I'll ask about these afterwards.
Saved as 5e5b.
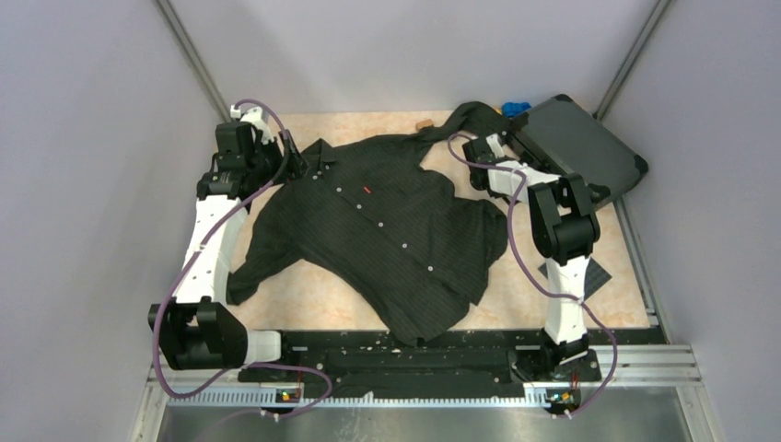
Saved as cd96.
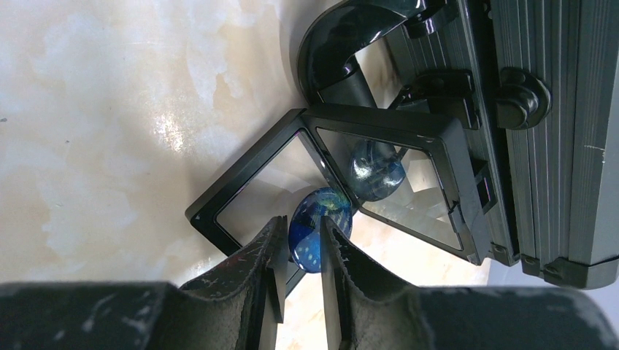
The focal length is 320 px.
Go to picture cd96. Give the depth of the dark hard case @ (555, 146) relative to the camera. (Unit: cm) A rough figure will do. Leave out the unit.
14
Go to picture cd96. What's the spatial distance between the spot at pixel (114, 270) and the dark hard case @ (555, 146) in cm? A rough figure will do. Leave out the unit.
19
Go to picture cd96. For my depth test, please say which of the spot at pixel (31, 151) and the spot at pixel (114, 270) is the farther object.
spot at pixel (114, 270)
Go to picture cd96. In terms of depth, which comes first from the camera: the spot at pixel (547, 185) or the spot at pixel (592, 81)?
spot at pixel (592, 81)
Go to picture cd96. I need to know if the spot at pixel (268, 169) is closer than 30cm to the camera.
Yes
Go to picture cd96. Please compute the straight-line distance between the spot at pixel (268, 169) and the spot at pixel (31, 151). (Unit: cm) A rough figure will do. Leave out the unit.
8
